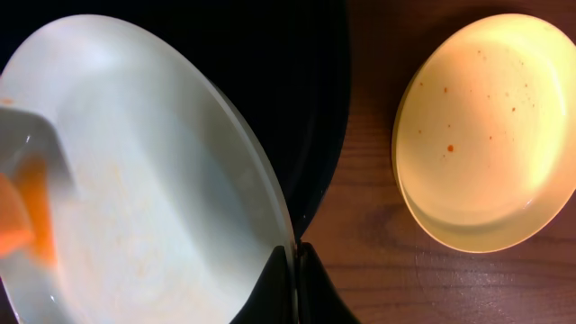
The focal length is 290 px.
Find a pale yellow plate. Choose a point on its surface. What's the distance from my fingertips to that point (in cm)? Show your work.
Where the fingertips would meet: at (284, 268), depth: about 9.5 cm
Pale yellow plate: at (486, 135), depth: about 24.3 cm
Forward = object depth - fingertip depth = 24.3 - 9.5 = 14.8 cm
Right of the fingertips: about 16.9 cm
Down from the fingertips: about -5.6 cm
Total distance = sqrt(forward^2 + right^2 + down^2) = sqrt(14.8^2 + 16.9^2 + (-5.6)^2) = 23.2 cm
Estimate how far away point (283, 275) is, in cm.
7.3
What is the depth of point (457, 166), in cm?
24.1
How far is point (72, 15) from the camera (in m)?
0.167
